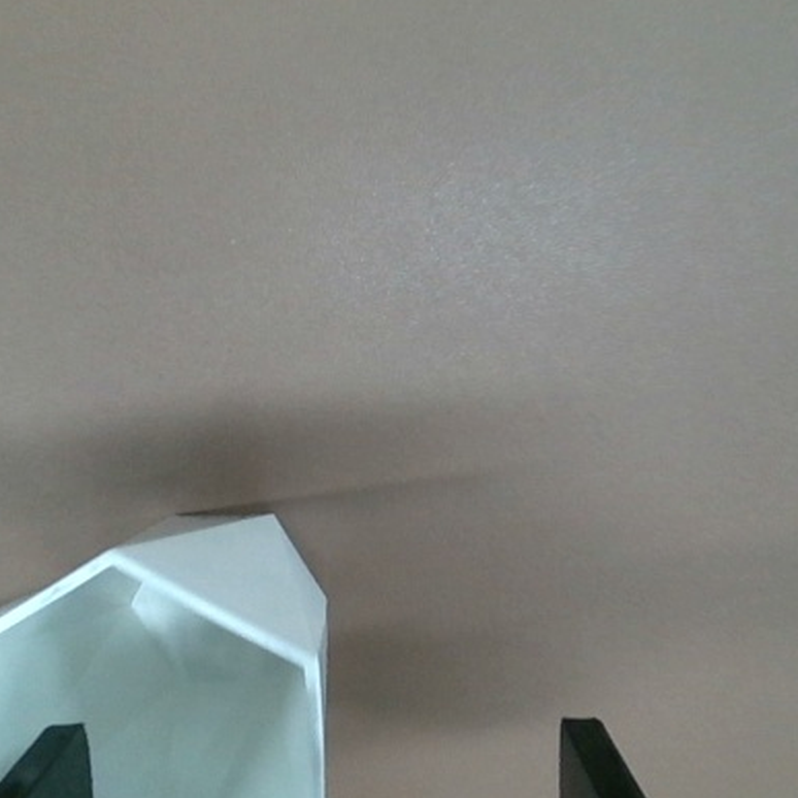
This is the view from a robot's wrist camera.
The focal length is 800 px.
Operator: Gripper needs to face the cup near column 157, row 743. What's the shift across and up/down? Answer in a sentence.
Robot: Move 5.0 cm left and 2.9 cm down.
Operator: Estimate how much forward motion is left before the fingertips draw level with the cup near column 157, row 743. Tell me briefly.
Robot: 5.4 cm along the approach axis.
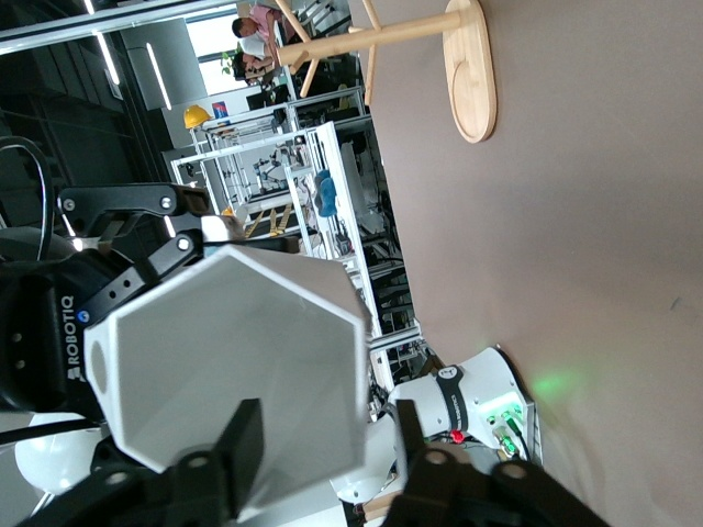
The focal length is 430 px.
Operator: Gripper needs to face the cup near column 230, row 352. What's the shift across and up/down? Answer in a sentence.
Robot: Move 3.9 cm left and 2.4 cm up.
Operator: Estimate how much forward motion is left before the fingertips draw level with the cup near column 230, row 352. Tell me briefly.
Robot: 0.9 cm along the approach axis.
